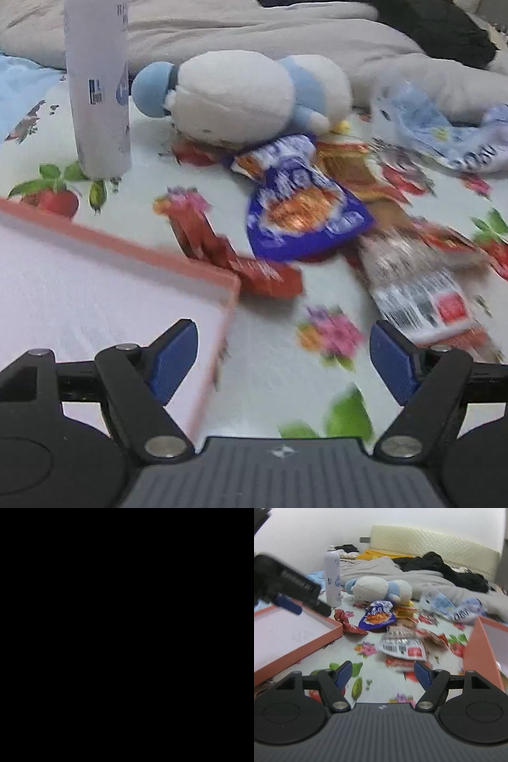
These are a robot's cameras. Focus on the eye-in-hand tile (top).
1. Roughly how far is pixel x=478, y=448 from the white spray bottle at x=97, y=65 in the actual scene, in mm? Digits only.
362
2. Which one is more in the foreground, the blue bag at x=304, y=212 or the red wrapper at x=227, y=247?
red wrapper
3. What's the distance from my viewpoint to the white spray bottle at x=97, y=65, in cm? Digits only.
30.2
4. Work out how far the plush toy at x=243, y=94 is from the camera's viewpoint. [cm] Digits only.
37.6
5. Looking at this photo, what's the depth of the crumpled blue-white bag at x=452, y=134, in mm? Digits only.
532
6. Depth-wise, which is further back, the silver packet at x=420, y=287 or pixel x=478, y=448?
silver packet at x=420, y=287
